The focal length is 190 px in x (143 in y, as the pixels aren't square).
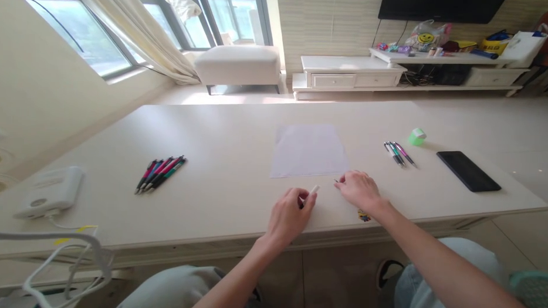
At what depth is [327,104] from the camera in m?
1.692

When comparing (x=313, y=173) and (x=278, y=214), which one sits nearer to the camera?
(x=278, y=214)

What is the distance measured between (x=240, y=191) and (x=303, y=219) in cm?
159.0

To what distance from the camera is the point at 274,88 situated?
6.064ft

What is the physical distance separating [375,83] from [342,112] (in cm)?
45.7

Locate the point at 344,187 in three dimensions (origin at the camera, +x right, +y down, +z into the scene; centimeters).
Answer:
(15.0, 9.5, 37.6)

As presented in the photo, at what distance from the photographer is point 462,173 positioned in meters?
0.376

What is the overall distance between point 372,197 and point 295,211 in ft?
0.476

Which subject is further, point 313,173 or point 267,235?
point 313,173

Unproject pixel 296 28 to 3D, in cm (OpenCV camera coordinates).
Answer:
(19.6, -146.1, 154.6)

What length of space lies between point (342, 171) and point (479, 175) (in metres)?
0.348

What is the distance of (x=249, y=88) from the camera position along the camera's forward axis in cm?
191.7

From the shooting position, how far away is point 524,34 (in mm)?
993

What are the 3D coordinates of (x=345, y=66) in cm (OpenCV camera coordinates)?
(61.5, -101.7, 146.8)

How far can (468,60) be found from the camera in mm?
1199

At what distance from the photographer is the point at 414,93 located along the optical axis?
5.351 ft

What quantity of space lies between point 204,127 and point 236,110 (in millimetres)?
350

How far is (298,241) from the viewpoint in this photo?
0.546 metres

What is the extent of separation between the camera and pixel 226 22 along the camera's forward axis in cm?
348.0

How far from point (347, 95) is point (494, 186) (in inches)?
63.86
